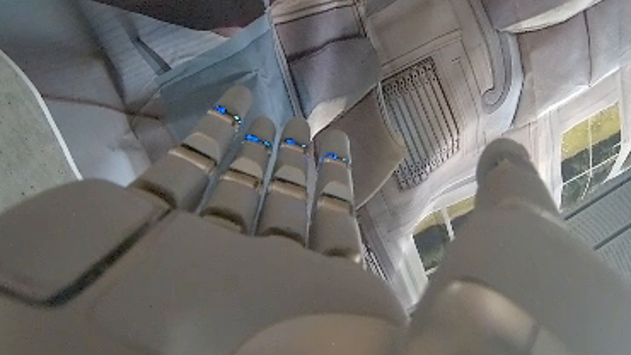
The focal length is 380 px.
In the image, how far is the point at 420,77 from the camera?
0.648m

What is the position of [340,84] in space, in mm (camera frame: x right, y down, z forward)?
(47, -157, 674)

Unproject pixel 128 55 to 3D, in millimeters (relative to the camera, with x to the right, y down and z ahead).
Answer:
(-268, -165, 557)

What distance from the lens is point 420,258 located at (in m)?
0.815

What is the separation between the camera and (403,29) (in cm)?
63.9

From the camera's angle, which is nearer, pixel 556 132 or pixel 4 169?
pixel 4 169

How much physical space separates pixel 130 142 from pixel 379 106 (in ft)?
1.372

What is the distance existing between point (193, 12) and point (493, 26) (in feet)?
1.599

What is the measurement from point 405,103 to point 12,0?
1.920 ft

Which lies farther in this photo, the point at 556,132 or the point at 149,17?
the point at 556,132

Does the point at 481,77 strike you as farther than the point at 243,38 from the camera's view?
Yes

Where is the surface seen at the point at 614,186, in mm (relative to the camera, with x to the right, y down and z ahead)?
(1395, 39, 1671)

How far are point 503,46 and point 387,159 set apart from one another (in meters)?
0.274

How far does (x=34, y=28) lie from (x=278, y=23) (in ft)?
1.072

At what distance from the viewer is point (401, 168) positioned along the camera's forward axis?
68.4cm

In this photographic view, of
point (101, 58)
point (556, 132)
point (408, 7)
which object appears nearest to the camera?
point (101, 58)

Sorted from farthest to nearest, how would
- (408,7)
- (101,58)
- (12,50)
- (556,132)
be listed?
(556,132) → (408,7) → (101,58) → (12,50)

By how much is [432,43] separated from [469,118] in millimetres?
141

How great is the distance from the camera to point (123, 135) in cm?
60.8

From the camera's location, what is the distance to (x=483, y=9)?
24.18 inches

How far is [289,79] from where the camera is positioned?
2.028 feet

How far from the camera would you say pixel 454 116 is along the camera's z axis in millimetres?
652

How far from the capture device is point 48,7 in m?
0.528
